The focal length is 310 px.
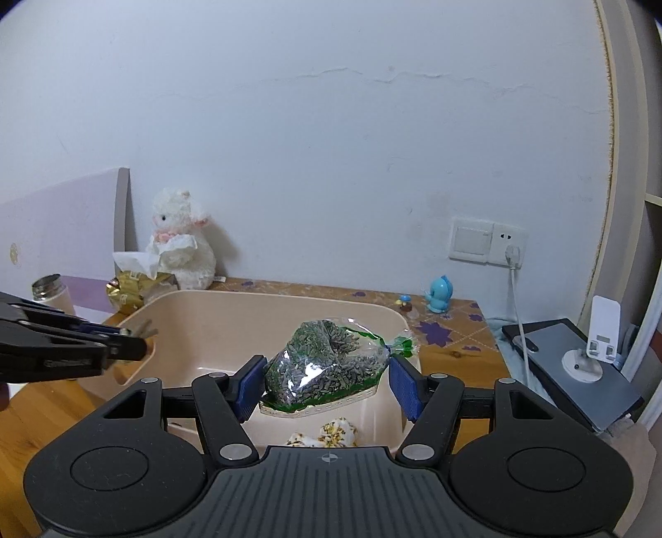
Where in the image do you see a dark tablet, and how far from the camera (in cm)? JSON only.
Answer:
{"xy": [552, 359], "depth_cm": 47.5}

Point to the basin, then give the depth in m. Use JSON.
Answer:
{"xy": [248, 296], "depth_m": 0.358}

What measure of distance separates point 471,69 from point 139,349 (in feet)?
2.235

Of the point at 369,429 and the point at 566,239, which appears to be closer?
the point at 369,429

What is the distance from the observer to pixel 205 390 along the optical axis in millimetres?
85

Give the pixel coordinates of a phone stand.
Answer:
(600,335)

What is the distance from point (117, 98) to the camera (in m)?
0.559

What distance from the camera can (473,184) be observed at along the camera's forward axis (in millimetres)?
544

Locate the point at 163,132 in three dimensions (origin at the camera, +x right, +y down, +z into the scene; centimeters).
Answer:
(-40.2, -37.8, 58.9)

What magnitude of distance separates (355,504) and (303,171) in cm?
61.6

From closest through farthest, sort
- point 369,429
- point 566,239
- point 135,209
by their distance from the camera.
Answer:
point 369,429 < point 566,239 < point 135,209

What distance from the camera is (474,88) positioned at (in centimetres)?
46.1

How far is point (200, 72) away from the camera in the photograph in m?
0.521

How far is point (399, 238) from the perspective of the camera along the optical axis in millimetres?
616

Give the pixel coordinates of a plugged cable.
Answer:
[515, 290]

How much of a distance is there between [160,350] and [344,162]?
1.532 feet

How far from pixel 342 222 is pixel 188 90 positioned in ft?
1.568

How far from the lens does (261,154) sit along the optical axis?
1.928 ft

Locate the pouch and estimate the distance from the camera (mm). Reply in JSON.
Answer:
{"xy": [335, 433], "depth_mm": 286}

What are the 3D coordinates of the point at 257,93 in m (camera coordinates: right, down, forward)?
(-0.154, -0.407, 0.532)

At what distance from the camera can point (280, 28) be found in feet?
1.520

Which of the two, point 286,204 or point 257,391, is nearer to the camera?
point 257,391
